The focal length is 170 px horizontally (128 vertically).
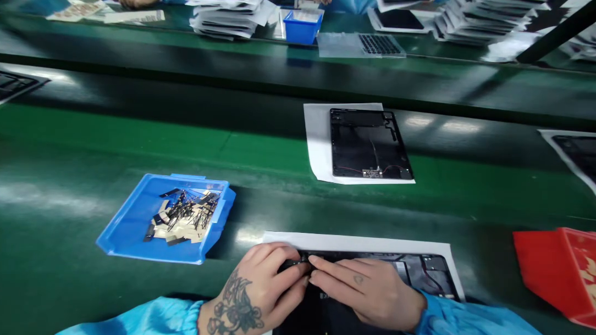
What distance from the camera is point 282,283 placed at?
19.1cm

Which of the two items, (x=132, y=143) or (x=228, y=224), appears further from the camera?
(x=132, y=143)

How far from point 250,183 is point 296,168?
9.5cm

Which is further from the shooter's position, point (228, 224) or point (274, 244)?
point (228, 224)

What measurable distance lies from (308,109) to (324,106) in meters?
0.04

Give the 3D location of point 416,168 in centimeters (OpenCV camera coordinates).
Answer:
(23.9, 0.1, 35.1)

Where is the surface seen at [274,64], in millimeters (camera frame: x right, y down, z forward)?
(-89, -516, 653)

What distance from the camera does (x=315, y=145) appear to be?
1.208 ft

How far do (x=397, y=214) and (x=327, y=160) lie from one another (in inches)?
6.87

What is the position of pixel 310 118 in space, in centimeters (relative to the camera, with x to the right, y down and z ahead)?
(2.9, -15.3, 41.1)

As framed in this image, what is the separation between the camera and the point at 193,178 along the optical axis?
0.25m

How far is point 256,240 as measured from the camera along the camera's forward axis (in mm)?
267

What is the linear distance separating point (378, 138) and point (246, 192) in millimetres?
320

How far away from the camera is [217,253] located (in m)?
0.26

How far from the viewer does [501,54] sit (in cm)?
60.1

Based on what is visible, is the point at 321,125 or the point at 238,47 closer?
the point at 321,125

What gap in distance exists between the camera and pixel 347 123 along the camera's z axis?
41.3cm

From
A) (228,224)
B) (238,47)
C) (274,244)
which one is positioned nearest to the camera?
(274,244)

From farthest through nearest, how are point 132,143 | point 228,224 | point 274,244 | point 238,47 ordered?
point 238,47, point 132,143, point 228,224, point 274,244

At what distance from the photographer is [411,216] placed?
11.64 inches

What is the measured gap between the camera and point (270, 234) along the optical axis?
10.49 inches

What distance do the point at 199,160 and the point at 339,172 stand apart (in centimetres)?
27.7

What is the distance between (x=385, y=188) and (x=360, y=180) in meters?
0.05
